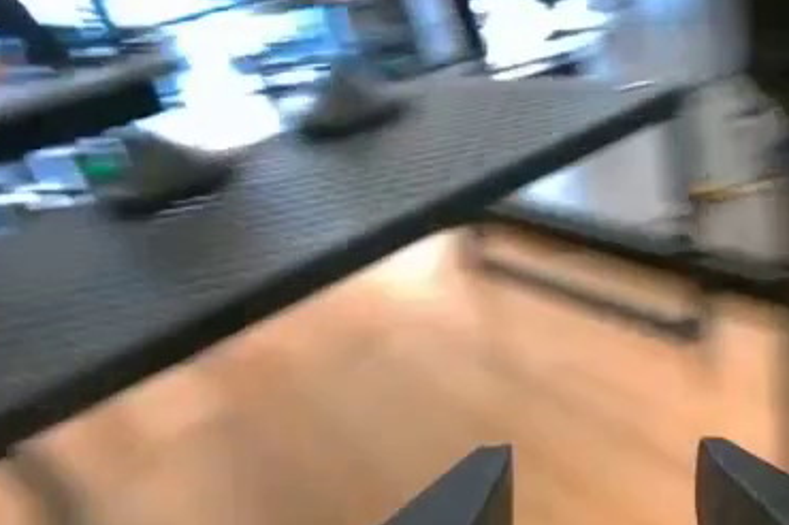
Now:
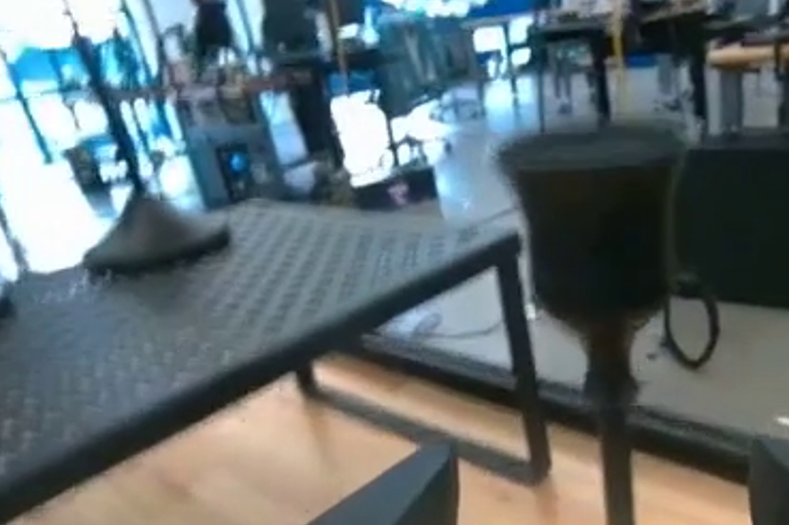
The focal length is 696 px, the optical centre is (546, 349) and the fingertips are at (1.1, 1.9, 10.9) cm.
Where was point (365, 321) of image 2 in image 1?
[528, 174]
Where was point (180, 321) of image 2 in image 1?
[369, 173]
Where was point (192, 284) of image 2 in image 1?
[380, 143]
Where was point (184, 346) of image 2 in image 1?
[372, 194]
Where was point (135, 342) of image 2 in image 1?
[333, 191]
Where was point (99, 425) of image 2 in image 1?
[297, 258]
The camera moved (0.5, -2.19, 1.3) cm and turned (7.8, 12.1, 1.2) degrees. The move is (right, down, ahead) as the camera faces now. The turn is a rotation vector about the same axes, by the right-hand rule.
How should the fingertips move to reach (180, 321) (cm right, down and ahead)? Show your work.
Same point in image 1: (369, 173)
Lens distortion: small
Without the rotation = (369, 173) rotated by (-7.8, -12.1, -1.2) degrees = (205, 267)
Shift in y = 267 - 321 = -54 px
Pixels from centre = 267 - 349 = -82 px
Depth = (focal length × move down - pixels from centre × move ahead) / shift = (696 × (-2.19) - (-82) × 1.3) / (-54) = (-1524.24 - (-106.6)) / (-54) = -1417.64 / (-54) = 26.3 cm
Right of the camera ≈ -14.0 cm
Down from the camera ≈ -1.1 cm
From the fingertips = (right, down, depth) - fingertips = (-14.0, -1.1, 26.3) - (1.1, 1.9, 10.9) = (-15.1, -3.0, 15.4) cm
Between the fingers? no
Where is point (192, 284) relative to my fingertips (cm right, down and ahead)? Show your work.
Same point in image 1: (380, 143)
Lens distortion: small
Without the rotation = (380, 143) rotated by (-7.8, -12.1, -1.2) degrees = (218, 237)
Shift in y = 237 - 284 = -47 px
Pixels from centre = 237 - 349 = -112 px
Depth = (focal length × move down - pixels from centre × move ahead) / shift = (696 × (-2.19) - (-112) × 1.3) / (-47) = (-1524.24 - (-145.6)) / (-47) = -1378.64 / (-47) = 29.3 cm
Right of the camera = (x - centre x) × depth / focal length = (192 - 546) × 29.3 / 696 = -14.9 cm
Down from the camera = (y - centre y) × depth / focal length = (284 - 349) × 29.3 / 696 = -2.7 cm
From the fingertips = (right, down, depth) - fingertips = (-14.9, -2.7, 29.3) - (1.1, 1.9, 10.9) = (-16.0, -4.6, 18.4) cm
Between the fingers? no
